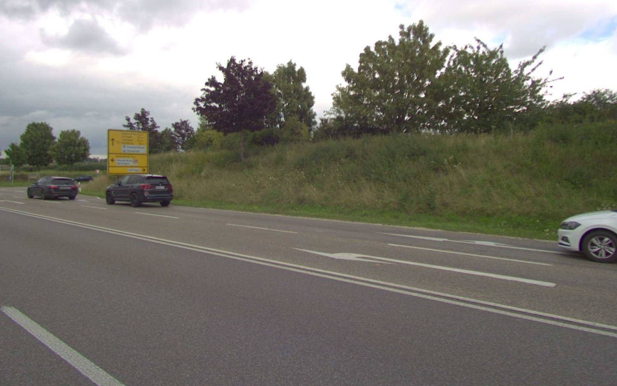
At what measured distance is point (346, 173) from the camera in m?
22.1

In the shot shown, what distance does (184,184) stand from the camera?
1232 inches

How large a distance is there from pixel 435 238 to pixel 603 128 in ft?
36.6

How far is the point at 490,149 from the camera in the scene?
19320 mm

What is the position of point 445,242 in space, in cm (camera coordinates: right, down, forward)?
(338, 118, 1043)

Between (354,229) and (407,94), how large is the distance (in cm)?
1676

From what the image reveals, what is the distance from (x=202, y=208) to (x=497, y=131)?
16.8 m

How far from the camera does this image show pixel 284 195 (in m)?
22.2

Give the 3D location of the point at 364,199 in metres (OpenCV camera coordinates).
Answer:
(2.56, 0.27, 19.17)

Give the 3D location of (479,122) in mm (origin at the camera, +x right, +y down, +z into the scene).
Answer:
(9813, -3946, 23960)

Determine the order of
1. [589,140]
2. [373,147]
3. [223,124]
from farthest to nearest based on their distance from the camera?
1. [223,124]
2. [373,147]
3. [589,140]

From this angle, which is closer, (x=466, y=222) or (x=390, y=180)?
(x=466, y=222)

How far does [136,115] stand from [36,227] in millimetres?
37358

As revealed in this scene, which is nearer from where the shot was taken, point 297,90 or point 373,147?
point 373,147

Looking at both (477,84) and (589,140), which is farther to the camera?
(477,84)

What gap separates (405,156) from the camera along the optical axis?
21557mm

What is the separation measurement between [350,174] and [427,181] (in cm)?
424

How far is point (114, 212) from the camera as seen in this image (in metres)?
17.9

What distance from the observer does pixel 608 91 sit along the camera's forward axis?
20.2 m

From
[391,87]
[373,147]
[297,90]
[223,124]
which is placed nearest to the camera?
[373,147]

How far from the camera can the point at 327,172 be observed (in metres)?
23.2

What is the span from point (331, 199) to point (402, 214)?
160 inches

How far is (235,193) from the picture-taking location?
84.3 feet
